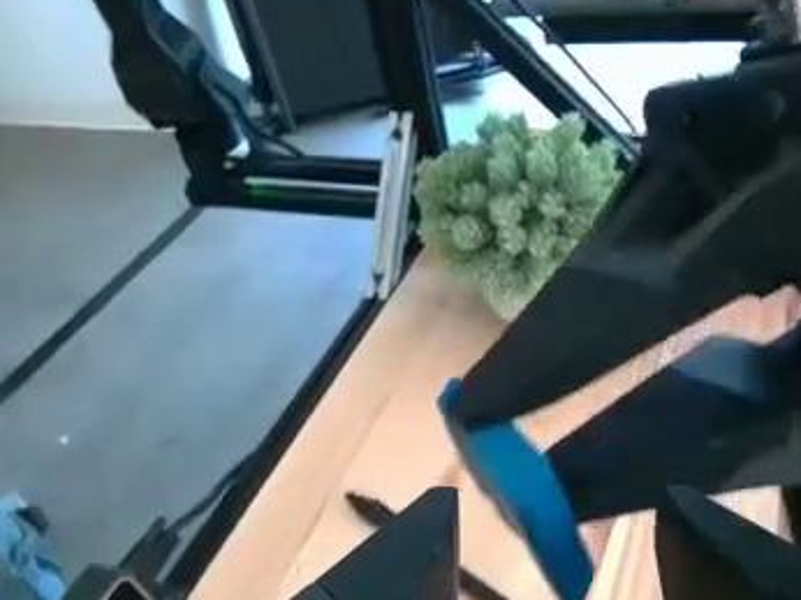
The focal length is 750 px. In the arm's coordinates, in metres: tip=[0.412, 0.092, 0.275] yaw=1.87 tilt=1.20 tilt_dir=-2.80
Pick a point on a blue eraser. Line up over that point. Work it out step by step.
Blue eraser: pixel (510, 469)
Going straight down, the gripper lands at: (571, 528)
Gap right in the picture: about -0.009 m
Gap up in the picture: about 0.009 m
Picture right, in the arm's axes = (cos(yaw), sin(yaw)) = (cos(1.87), sin(1.87)) = (-0.295, 0.956)
Picture up, in the arm's axes = (-sin(yaw), cos(yaw)) = (-0.956, -0.295)
Move = gap right * picture right + gap up * picture up = -0.009 * (-0.295, 0.956) + 0.009 * (-0.956, -0.295) = (-0.006, -0.011) m
Goal = tip + move = (0.412, 0.092) + (-0.006, -0.011) = (0.406, 0.081) m
Length of the move = sqrt((-0.006)^2 + (-0.011)^2) = 0.013 m
Lined up already (within 0.02 m)? 0.013 < 0.02, so yes
